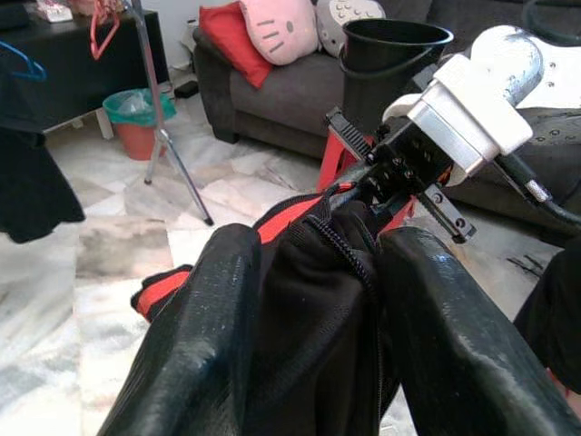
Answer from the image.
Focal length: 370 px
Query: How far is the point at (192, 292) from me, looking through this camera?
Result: around 65 millimetres
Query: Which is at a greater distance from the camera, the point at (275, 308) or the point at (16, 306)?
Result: the point at (16, 306)
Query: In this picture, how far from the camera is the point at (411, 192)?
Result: around 208 millimetres
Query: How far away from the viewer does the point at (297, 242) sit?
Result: around 101 millimetres
